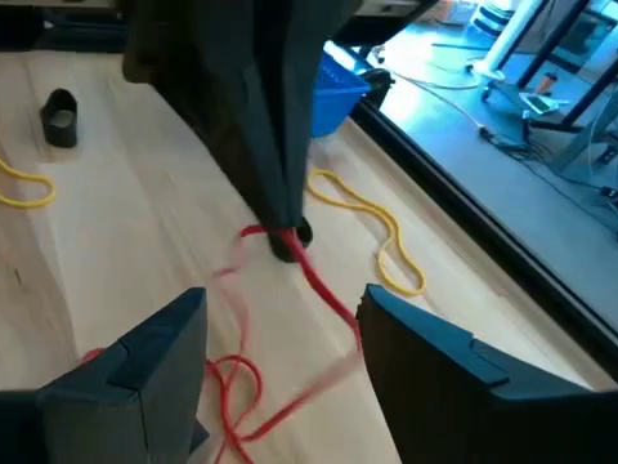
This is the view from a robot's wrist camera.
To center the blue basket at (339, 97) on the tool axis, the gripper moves 68 mm to the right and 37 mm up.
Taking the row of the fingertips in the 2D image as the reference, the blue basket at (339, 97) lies above it.
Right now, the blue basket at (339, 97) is 300 mm from the gripper tips.
